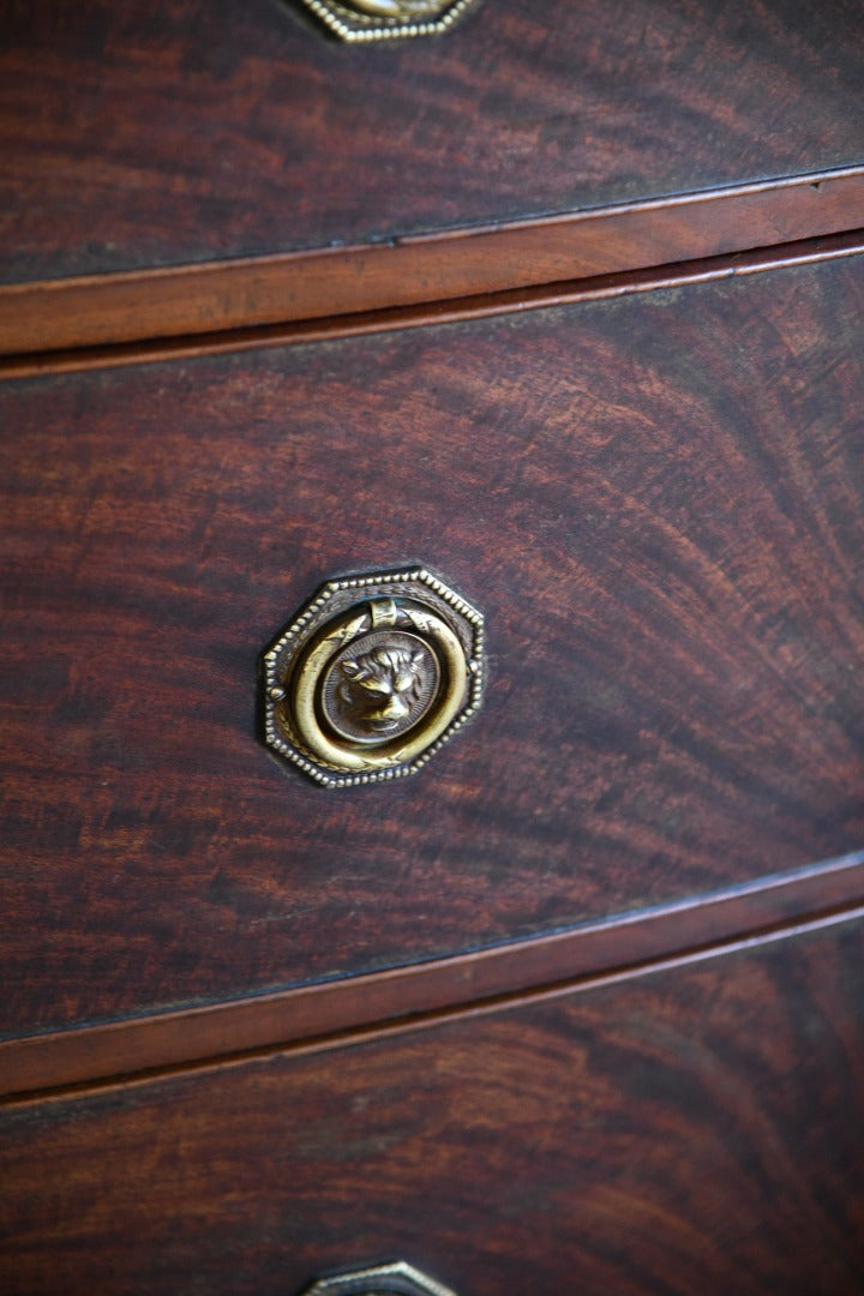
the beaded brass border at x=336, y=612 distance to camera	435 millimetres
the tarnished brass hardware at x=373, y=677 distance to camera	439 millimetres
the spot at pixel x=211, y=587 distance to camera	425 millimetres
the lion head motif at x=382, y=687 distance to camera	439 millimetres
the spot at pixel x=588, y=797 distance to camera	481 millimetres
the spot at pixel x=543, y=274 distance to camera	415 millimetres
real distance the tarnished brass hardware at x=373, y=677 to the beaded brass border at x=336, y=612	16 millimetres
